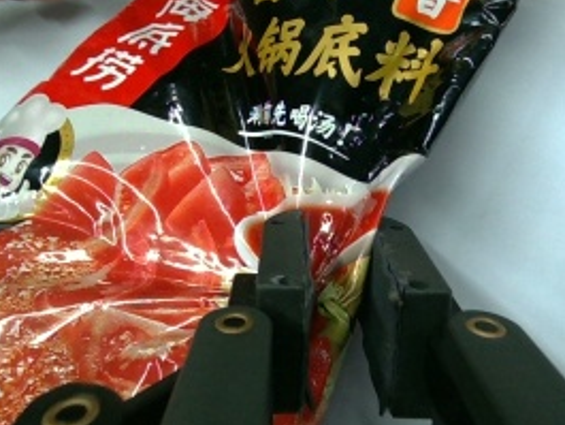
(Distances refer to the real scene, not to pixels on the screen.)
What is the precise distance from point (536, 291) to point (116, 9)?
0.225m

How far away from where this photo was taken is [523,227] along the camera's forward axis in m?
0.119

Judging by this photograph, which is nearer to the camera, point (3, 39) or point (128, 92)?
point (128, 92)

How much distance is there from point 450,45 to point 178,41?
0.290 feet

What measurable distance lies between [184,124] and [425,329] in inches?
3.36

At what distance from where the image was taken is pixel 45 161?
0.129 metres

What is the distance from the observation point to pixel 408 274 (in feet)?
0.236

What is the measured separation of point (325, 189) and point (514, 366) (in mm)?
51

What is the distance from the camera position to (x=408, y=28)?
0.335 feet

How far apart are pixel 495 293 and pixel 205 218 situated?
7.2cm

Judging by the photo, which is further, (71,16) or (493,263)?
(71,16)

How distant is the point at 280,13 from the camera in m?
0.125

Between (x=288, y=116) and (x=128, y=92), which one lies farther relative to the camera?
(x=128, y=92)

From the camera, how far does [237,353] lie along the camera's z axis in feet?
0.199

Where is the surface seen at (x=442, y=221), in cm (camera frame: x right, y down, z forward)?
(4.4, 0.2, 12.7)

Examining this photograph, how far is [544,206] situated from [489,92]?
0.143 feet

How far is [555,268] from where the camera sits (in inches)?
4.41

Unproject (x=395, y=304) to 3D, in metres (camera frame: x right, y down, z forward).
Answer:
(0.017, 0.014, 0.070)

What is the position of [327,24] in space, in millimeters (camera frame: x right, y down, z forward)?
(11, -46, 113)

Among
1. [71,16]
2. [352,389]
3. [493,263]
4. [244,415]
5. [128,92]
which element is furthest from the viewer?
[71,16]

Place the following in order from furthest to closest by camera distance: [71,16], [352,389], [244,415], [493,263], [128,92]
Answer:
[71,16] > [128,92] > [493,263] > [352,389] > [244,415]

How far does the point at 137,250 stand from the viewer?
0.105m

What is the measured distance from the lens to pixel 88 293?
0.321ft
